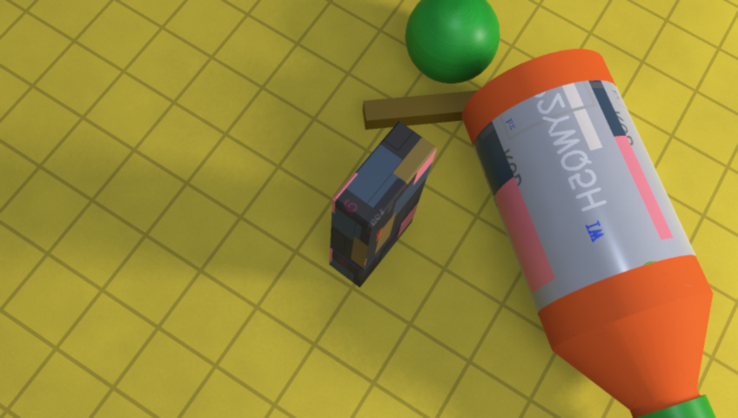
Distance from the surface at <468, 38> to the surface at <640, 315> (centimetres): 13.9
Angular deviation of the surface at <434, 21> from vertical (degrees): 55
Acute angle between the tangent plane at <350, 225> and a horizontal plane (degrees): 90
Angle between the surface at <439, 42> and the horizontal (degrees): 48
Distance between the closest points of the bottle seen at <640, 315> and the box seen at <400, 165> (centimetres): 3.0
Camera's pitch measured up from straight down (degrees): 21
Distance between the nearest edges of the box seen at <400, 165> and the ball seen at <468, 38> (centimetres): 5.9
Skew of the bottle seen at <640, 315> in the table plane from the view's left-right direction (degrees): 73
